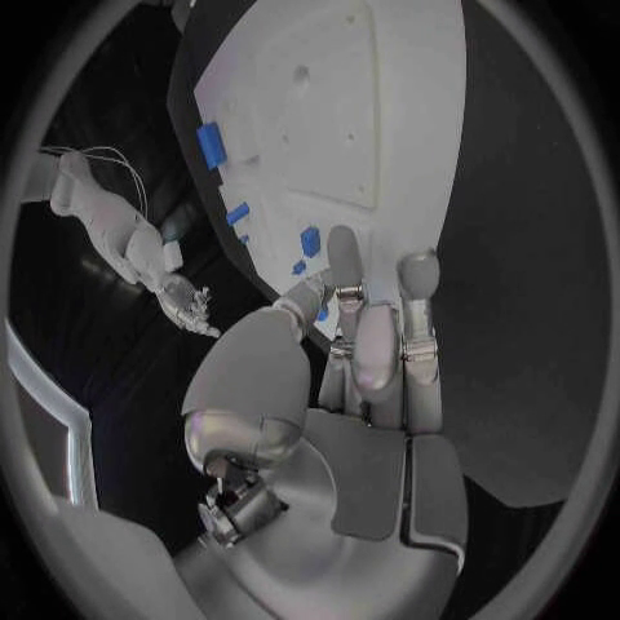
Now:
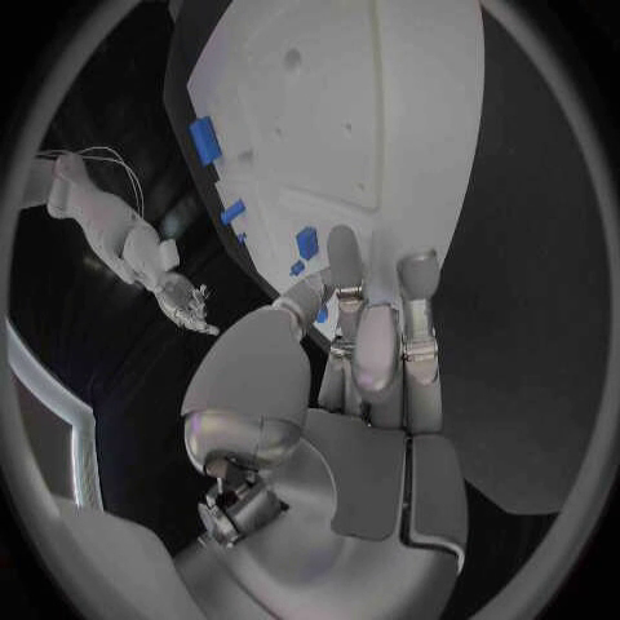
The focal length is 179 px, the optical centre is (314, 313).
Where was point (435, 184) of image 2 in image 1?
[427, 185]
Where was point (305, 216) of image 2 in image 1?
[307, 217]
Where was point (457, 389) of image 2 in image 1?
[454, 381]
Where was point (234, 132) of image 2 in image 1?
[241, 137]
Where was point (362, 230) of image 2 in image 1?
[361, 230]
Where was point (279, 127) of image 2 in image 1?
[285, 134]
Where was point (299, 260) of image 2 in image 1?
[300, 260]
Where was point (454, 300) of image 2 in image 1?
[447, 292]
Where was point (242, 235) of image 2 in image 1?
[244, 237]
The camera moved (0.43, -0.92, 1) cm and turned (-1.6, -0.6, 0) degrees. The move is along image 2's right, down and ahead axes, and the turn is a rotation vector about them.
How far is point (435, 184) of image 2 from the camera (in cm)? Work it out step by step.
In image 1: (427, 185)
Lens distortion: too large to triangulate
Depth by eye ≈ 7.7 cm
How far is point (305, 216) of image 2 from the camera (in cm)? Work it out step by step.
In image 1: (307, 217)
Lens distortion: too large to triangulate
Depth by eye ≈ 16.7 cm
